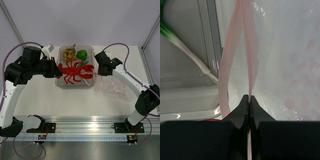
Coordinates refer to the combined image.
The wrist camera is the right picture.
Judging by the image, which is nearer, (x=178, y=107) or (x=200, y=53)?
(x=200, y=53)

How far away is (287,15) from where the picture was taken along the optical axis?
0.896 ft

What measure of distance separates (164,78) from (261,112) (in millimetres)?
310

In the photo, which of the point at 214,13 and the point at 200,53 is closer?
the point at 214,13

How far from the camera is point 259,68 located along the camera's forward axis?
0.306 metres

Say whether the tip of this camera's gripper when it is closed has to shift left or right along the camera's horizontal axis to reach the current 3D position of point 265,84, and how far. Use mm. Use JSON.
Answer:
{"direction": "right", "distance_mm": 51}

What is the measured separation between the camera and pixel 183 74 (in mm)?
323

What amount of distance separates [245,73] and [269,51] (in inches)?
2.93

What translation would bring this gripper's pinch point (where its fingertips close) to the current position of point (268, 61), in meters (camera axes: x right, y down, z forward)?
(0.055, -0.063, 0.152)

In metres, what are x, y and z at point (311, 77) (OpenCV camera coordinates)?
(0.167, -0.007, 0.293)

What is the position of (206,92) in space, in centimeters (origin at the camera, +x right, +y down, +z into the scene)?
(-8.1, 3.0, 32.6)

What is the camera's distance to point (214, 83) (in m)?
0.319

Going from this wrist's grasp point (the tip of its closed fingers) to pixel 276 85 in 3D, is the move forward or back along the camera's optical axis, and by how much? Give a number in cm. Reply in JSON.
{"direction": "forward", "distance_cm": 16.2}

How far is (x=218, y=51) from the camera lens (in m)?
0.301

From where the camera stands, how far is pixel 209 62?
0.309m

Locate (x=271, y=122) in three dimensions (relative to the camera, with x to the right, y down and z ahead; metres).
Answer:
(0.008, 0.011, 0.034)

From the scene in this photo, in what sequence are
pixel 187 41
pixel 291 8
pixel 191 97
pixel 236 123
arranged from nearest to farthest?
1. pixel 236 123
2. pixel 291 8
3. pixel 187 41
4. pixel 191 97

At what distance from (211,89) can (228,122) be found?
0.292 meters

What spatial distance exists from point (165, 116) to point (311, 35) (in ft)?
1.124

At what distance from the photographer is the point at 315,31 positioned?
27.1 cm

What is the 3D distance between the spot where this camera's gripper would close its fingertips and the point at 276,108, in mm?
196

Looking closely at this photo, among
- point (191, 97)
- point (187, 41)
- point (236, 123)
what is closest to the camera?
point (236, 123)

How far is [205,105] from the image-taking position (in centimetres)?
30.3

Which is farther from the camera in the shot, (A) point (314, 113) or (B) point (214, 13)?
(A) point (314, 113)

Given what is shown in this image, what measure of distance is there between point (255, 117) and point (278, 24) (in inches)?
10.07

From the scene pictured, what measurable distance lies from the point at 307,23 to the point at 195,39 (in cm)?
24.8

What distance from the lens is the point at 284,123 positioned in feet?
0.109
